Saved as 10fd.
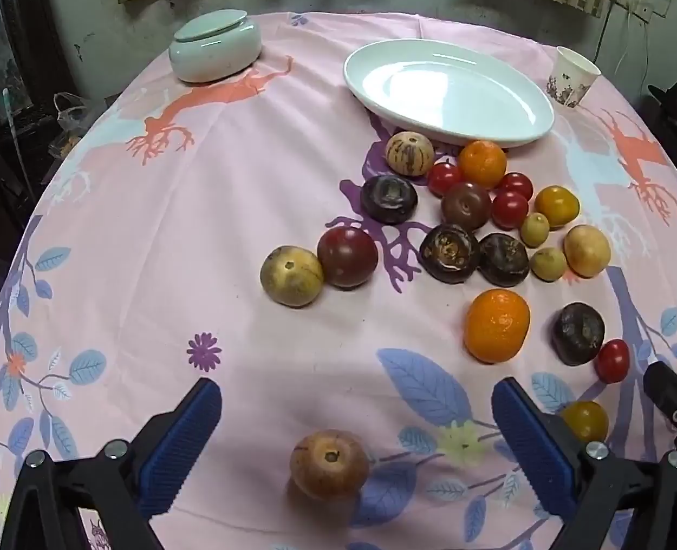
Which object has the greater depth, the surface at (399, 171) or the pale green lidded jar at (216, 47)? the pale green lidded jar at (216, 47)
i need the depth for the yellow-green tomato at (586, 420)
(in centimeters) 14.6 cm
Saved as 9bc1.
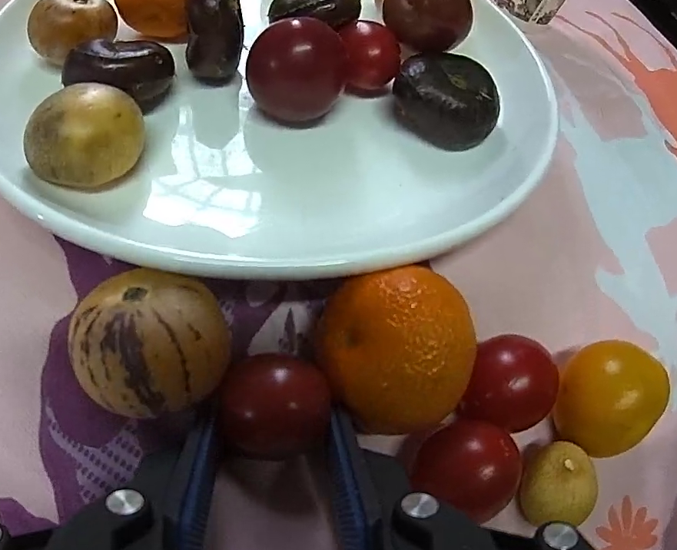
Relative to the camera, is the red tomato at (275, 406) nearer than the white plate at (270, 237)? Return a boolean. true
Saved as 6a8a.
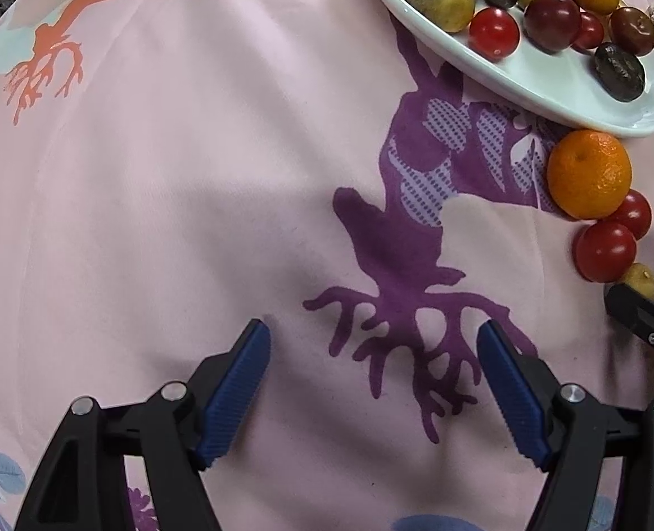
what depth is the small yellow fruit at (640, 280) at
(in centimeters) 12.2 cm
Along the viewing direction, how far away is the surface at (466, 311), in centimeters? 13.4 cm
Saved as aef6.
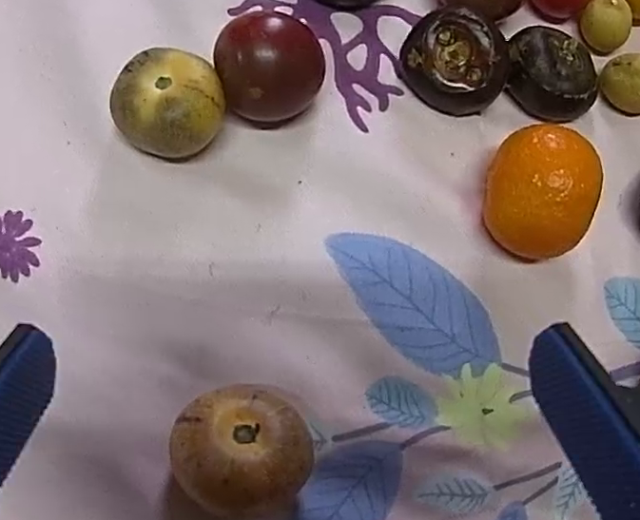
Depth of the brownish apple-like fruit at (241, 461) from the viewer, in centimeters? 15.6 cm
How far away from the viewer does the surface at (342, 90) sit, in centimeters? 22.2 cm
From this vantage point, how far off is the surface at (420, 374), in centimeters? 19.6 cm
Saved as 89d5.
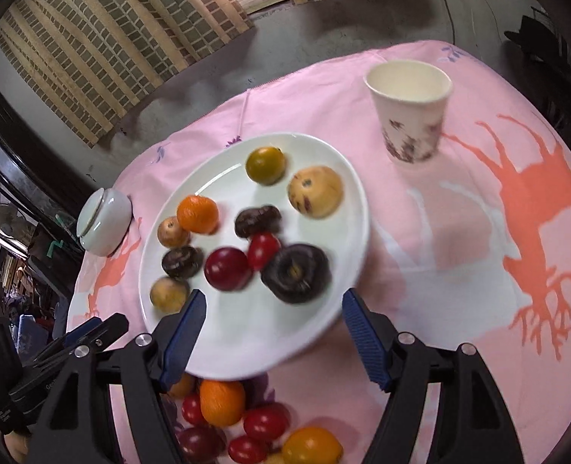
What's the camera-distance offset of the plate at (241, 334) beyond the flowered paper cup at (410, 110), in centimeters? 5.3 cm
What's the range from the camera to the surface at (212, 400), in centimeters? 12.9 cm
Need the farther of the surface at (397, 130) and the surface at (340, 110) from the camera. the surface at (340, 110)
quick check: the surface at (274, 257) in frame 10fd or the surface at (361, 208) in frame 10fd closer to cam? the surface at (274, 257) in frame 10fd
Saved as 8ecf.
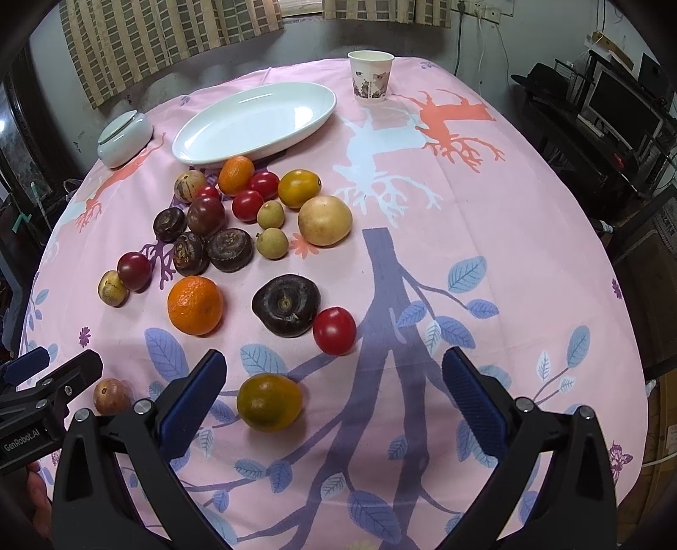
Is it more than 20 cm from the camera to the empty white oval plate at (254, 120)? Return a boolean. true
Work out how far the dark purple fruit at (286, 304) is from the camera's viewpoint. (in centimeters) 18.1 cm
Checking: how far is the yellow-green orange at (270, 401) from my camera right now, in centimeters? 13.8 cm
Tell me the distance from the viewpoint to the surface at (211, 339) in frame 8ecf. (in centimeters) 19.1 cm
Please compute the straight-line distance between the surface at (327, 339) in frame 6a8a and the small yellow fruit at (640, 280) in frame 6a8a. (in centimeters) 15.8 cm
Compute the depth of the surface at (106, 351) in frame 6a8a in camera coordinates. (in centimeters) 12.5 cm
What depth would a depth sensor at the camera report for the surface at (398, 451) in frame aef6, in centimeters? 18.5 cm
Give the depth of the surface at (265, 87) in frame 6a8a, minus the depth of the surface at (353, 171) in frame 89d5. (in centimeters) -3.1 cm
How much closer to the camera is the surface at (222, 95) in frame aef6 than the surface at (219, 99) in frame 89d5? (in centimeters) 60.9 cm
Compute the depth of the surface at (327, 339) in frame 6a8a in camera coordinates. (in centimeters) 13.1 cm
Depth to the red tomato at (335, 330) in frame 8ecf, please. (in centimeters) 16.6 cm
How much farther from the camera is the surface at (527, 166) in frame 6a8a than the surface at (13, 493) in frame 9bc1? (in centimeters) 4.6 cm
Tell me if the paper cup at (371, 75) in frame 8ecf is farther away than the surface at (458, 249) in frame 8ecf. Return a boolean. true
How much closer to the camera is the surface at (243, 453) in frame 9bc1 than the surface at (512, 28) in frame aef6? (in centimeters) 12.5 cm
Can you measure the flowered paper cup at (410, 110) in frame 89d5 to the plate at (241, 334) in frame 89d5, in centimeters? 21.6 cm
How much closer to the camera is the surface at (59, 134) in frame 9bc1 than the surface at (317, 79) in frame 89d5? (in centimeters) 19.0 cm
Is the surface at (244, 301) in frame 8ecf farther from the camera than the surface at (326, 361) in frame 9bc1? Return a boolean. true
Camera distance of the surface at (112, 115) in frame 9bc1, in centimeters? 13.0 cm
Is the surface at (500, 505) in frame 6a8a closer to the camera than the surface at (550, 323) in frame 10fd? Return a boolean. true
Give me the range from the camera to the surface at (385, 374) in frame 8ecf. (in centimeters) 17.0 cm
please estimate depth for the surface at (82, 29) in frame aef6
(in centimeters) 21.8 cm
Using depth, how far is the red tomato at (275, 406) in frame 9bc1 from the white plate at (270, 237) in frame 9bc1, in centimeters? 6.0 cm
